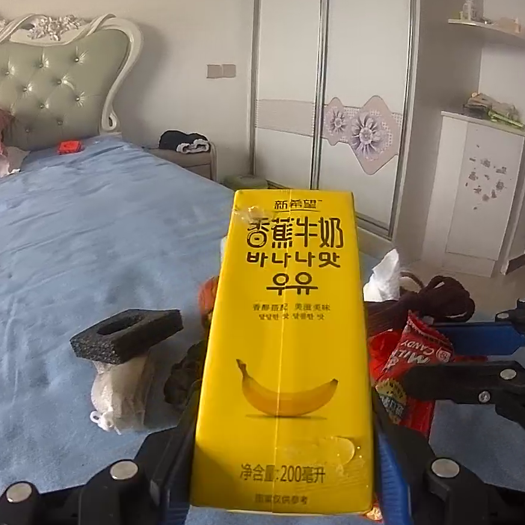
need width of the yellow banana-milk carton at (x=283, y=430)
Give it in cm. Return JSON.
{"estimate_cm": 4.6}
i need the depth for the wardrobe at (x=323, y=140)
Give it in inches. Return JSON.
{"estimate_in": 70.4}
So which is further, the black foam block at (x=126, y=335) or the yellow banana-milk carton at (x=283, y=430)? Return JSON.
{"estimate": "black foam block"}
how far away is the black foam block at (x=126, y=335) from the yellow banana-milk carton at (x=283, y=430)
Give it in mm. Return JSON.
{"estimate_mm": 173}
